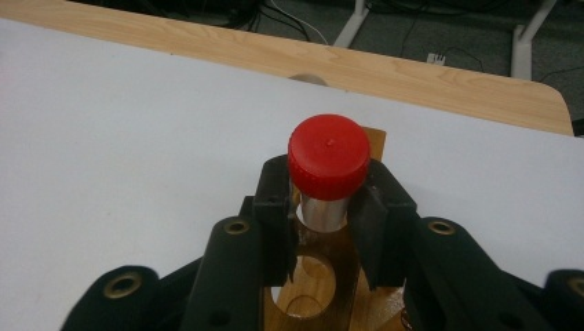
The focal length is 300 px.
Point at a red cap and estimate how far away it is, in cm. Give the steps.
Location: (329, 141)
Opposite edges: (329, 115), (329, 200)
Apparent span = 200 - 115 = 85 px
Real span ~ 2.4 cm
Distance = focal length * real span / apparent span = 300 * 2.4 / 85 = 8.5 cm
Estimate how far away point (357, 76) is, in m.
0.33
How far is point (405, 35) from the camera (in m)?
1.44
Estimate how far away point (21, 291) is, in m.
0.18
